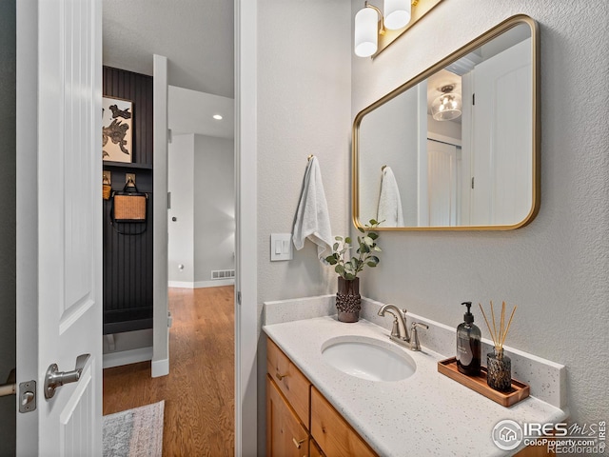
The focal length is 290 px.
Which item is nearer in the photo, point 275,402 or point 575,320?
point 575,320

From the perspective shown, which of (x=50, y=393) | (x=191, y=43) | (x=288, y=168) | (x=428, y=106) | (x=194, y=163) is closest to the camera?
(x=50, y=393)

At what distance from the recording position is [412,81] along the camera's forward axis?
1.15 m

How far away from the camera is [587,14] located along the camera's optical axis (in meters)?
0.69

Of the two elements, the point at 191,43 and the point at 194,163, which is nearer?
the point at 191,43

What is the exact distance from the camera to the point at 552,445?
699 millimetres

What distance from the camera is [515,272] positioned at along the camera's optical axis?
0.82 m

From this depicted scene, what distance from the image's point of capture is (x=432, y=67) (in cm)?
106

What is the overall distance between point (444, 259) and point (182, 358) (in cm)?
254

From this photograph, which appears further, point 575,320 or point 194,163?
point 194,163

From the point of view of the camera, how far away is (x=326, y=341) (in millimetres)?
1131

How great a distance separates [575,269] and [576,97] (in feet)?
1.37

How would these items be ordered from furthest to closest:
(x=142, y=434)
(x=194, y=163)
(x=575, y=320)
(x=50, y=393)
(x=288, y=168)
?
(x=194, y=163) > (x=142, y=434) > (x=288, y=168) > (x=575, y=320) > (x=50, y=393)

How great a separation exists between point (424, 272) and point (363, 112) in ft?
2.67

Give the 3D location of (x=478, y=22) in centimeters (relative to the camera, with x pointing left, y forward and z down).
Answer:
(-55, 92, -65)

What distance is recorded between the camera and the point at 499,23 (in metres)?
0.86

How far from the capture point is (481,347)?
89 cm

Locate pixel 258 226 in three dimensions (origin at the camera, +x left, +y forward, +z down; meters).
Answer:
(0.21, 1.32, -0.01)

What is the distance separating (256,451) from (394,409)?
3.16ft

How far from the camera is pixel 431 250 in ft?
3.58

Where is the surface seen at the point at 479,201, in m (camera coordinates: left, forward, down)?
(-0.56, 0.92, -0.09)

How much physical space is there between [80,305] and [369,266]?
1033mm

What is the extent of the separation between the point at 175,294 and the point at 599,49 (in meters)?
5.55
